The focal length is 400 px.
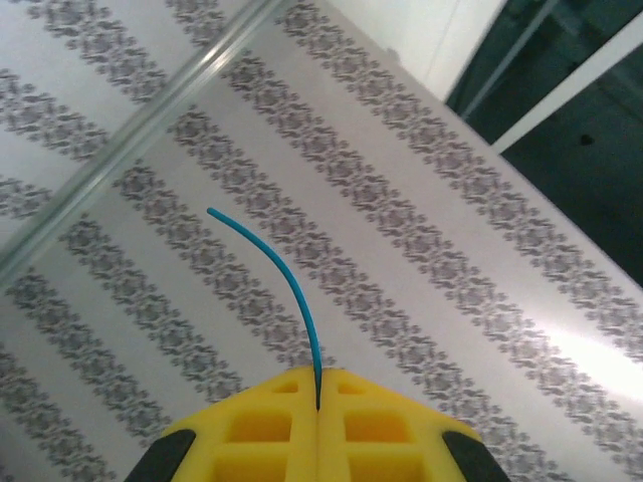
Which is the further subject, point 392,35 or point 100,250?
point 392,35

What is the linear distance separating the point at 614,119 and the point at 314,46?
3.189 meters

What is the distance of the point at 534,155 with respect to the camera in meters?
3.076

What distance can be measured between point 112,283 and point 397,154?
0.535 metres

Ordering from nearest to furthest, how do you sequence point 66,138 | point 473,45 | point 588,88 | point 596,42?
1. point 66,138
2. point 596,42
3. point 473,45
4. point 588,88

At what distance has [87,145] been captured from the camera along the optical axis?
2.073 ft

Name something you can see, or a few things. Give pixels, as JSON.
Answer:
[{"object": "thin blue cable", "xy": [295, 292]}]

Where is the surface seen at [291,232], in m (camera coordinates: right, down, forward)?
(-0.038, -0.020, 0.664)

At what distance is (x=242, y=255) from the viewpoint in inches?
26.27

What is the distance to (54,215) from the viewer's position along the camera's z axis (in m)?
0.667

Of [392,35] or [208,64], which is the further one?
[392,35]

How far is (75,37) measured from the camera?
48.4cm

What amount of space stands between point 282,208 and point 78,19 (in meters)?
0.369

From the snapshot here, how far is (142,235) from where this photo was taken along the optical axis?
0.681 m

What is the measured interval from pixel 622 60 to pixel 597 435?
6.152ft

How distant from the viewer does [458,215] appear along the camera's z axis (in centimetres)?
64.4

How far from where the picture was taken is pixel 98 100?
1.909 feet

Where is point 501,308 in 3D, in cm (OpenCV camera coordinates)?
(30.1, 10.4, 63.3)
